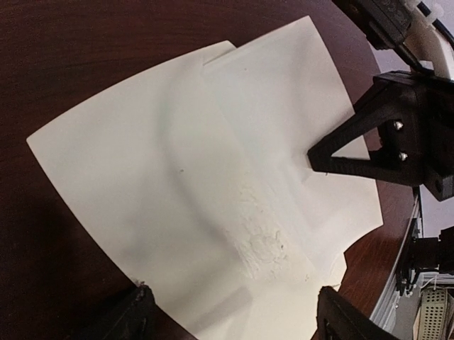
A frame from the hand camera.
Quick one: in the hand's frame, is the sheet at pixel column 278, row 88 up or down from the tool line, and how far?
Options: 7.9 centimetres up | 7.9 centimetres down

7.9 centimetres up

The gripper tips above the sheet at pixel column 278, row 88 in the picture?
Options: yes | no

no

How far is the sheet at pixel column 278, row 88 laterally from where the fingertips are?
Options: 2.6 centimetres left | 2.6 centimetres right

2.6 centimetres right

